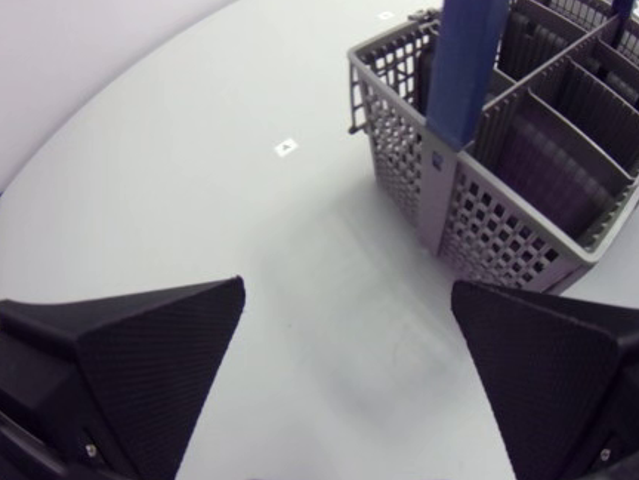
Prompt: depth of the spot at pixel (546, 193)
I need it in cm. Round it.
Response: 15cm

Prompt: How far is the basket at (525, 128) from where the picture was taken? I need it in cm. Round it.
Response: 14cm

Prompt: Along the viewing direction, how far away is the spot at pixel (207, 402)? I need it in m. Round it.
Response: 0.21m

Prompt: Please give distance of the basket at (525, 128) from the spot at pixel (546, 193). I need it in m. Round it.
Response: 0.04m

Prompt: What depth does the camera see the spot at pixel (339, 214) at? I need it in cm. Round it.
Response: 25cm

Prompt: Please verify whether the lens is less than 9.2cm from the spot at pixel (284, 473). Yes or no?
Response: no

